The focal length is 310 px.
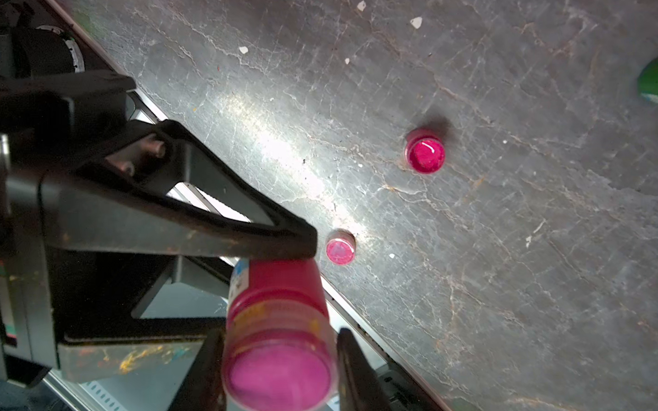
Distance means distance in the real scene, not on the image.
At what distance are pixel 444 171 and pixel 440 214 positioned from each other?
1.67 inches

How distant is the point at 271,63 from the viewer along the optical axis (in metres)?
0.288

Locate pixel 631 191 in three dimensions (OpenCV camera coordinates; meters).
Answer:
(0.252, -0.014, 0.306)

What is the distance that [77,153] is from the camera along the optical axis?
79mm

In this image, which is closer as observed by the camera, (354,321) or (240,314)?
(240,314)

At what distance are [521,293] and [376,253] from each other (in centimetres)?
14.5

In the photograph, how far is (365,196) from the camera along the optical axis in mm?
333

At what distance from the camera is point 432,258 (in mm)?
352

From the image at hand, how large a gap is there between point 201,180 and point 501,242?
309mm

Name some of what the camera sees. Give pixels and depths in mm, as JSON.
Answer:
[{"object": "round pink lid", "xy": [279, 374], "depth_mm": 88}]

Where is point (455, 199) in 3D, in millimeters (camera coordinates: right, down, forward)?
(119, -7, 325)

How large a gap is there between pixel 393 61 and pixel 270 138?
0.137 meters

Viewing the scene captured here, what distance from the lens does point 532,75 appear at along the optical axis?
27.5 centimetres

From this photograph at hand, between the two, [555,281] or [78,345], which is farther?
[555,281]

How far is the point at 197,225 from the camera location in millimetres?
88

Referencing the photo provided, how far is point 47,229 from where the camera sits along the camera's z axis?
0.074 meters

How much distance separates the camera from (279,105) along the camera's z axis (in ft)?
0.995

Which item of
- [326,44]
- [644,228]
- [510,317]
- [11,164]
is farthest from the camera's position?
[510,317]
